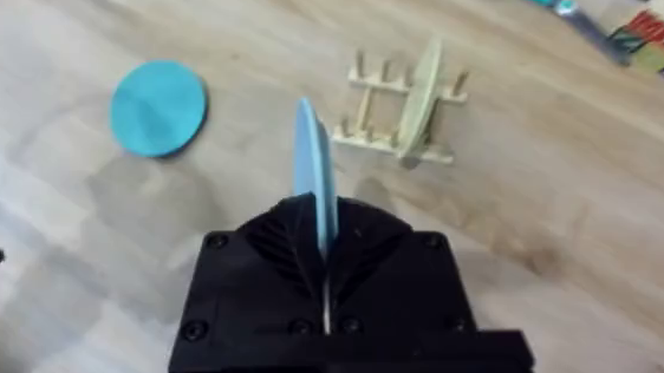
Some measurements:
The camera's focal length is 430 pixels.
Estimate how far from the lens the point at (239,86) is. Give it in mm. No need to be exact. Answer in a sentence.
Answer: Measured from the camera, the point at (239,86) is 492 millimetres away.
Which is more close to camera, the cream-coloured plate at (425,92) or the point at (106,12)? Answer in a sentence.
Answer: Between the cream-coloured plate at (425,92) and the point at (106,12), the lens is nearest to the cream-coloured plate at (425,92).
Work out how far the cream-coloured plate at (425,92) is from the point at (4,349). Give it in mm. No need to be exact. Reply in plain English.
Answer: Straight-line distance, the cream-coloured plate at (425,92) to the point at (4,349): 513 millimetres.
The point at (479,78): less than 200 millimetres from camera? (Y/N)
Answer: N.
Measure how far the point at (479,78) and the point at (27,125) are from each other. Give it in mm. No need to be exact. Answer in a sentence.
Answer: The distance from the point at (479,78) to the point at (27,125) is 528 millimetres.
Please tell me the depth of the point at (145,132) as seen from the camera. Give it in mm. No need to be exact. Answer in a sentence.
Answer: The point at (145,132) is at a depth of 486 millimetres.
